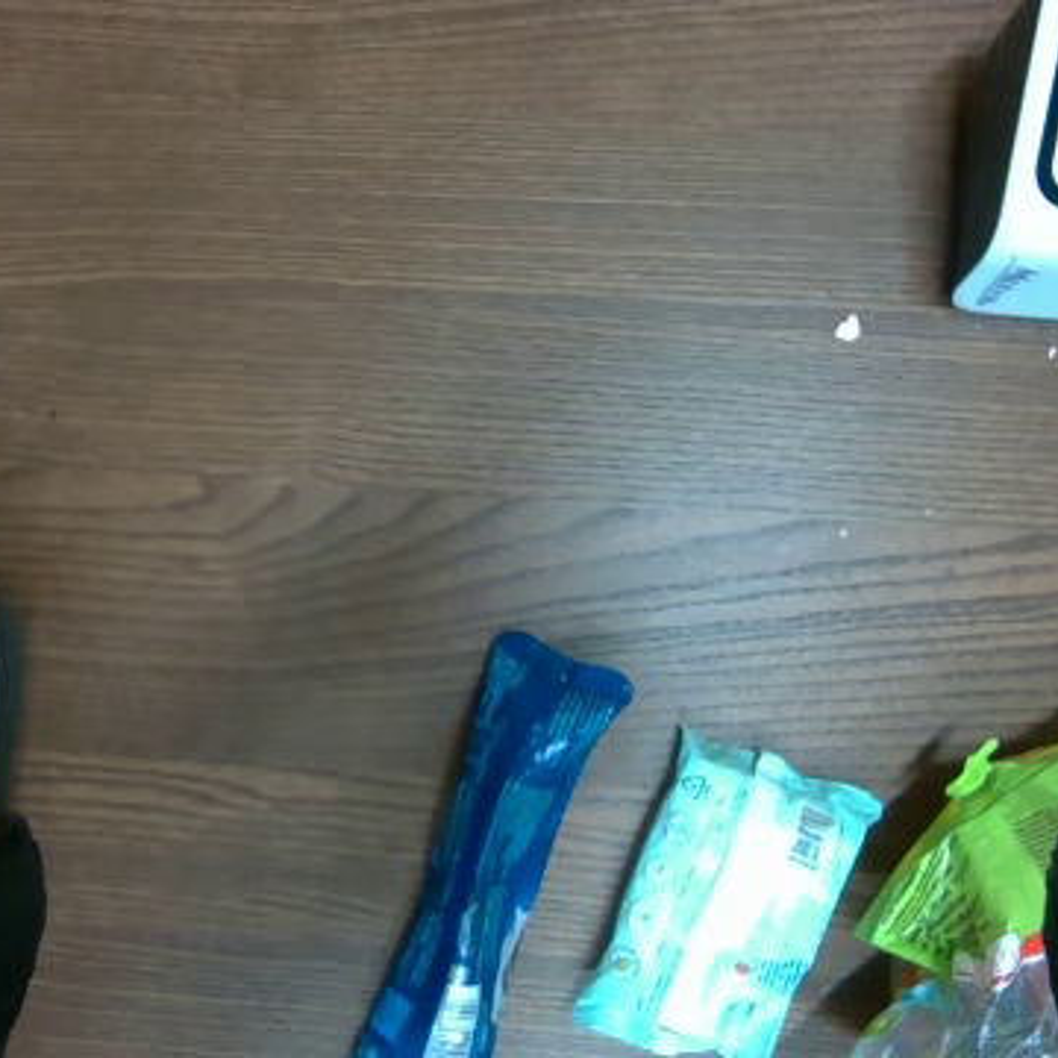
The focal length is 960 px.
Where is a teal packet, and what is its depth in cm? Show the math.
Location: (756, 833)
Edges: (635, 873), (818, 944)
Apparent size = √((818 − 635)² + (944 − 873)²) = 196 px
True size ≈ 7.5 cm
Distance = focal length × true size / apparent size = 960 × 7.5 / 196 = 36.7 cm
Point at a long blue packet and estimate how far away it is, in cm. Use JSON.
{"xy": [556, 700], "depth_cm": 37.7}
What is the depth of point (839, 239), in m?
0.42
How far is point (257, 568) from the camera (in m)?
0.41
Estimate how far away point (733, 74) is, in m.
0.42
